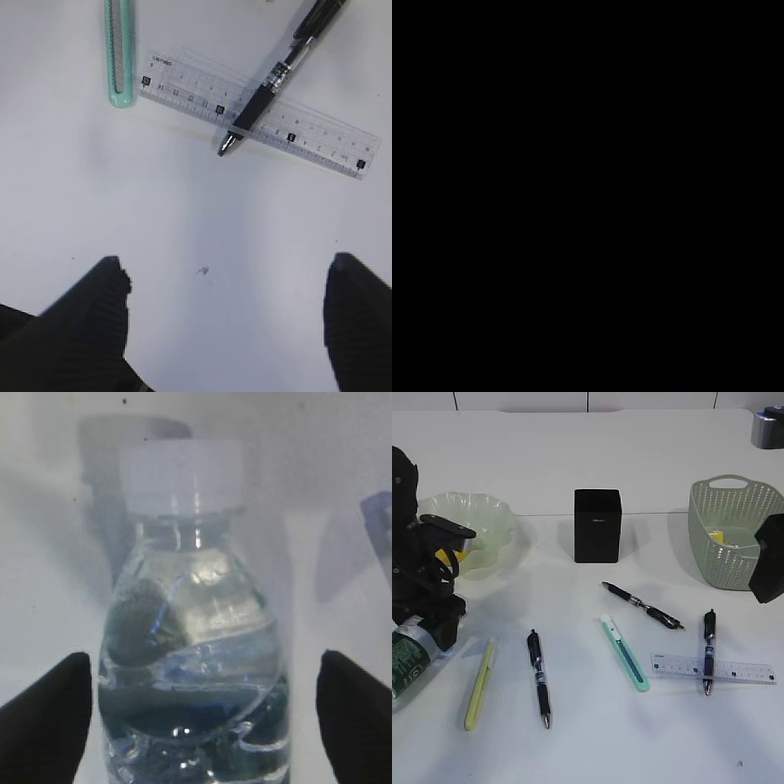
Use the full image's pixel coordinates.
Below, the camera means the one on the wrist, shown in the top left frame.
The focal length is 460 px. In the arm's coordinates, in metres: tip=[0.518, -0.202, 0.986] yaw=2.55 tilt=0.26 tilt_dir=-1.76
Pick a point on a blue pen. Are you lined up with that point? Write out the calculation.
Blue pen: pixel (286, 62)
Where the gripper would land: (247, 156)
Gap right in the picture ≈ 0.025 m
Gap up in the picture ≈ 0.061 m
Picture right, in the arm's axes = (cos(yaw), sin(yaw)) = (cos(2.55), sin(2.55)) = (-0.830, 0.558)
Picture up, in the arm's axes = (-sin(yaw), cos(yaw)) = (-0.558, -0.830)
Move = gap right × picture right + gap up × picture up = 0.025 × (-0.830, 0.558) + 0.061 × (-0.558, -0.830) = (-0.055, -0.037) m
New position = tip + move = (0.518, -0.202) + (-0.055, -0.037) = (0.463, -0.239) m
Distance to move = √((-0.055)² + (-0.037)²) = 0.066 m
Lined up (within 0.02 m)? 0.066 ≥ 0.02, so no
